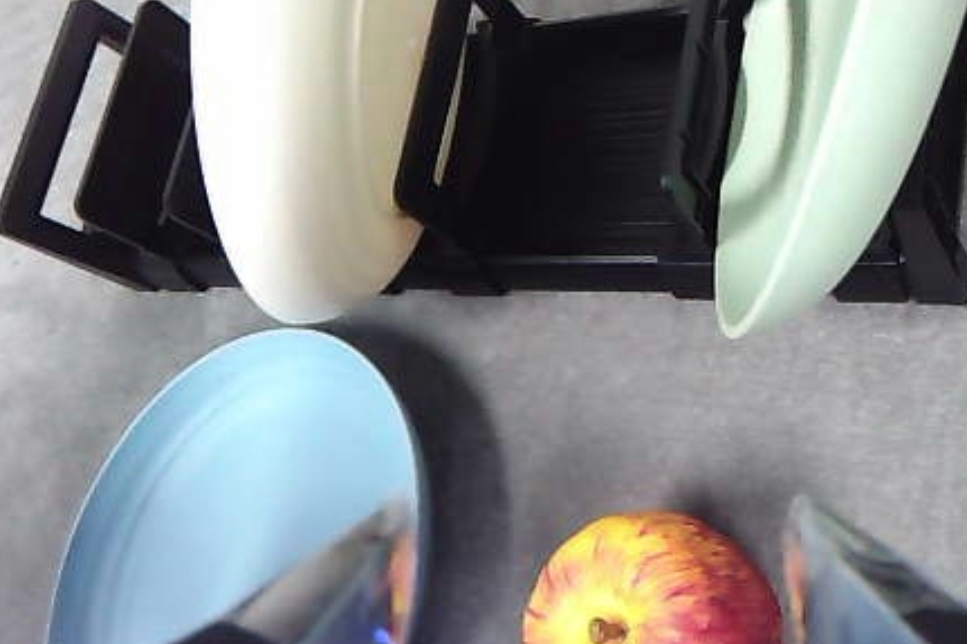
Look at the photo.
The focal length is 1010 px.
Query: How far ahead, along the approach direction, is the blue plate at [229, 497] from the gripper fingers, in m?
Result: Roughly 0.266 metres.
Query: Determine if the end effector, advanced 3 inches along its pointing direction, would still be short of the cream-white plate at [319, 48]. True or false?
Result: True.
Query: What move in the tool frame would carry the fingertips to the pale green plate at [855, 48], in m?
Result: Right 0.046 metres, then up 0.054 metres, then forward 0.076 metres.
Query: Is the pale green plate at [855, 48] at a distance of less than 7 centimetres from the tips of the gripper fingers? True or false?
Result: False.
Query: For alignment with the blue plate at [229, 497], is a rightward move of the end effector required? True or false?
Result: False.
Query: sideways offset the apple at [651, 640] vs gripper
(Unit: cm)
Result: Right 1.3 centimetres.
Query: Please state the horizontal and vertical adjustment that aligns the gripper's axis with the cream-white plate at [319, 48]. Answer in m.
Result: Left 0.074 metres, then up 0.046 metres.
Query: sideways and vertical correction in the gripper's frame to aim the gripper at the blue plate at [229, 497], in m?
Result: Left 0.160 metres, then down 0.151 metres.
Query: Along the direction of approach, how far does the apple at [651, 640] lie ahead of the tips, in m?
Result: Roughly 0.105 metres.
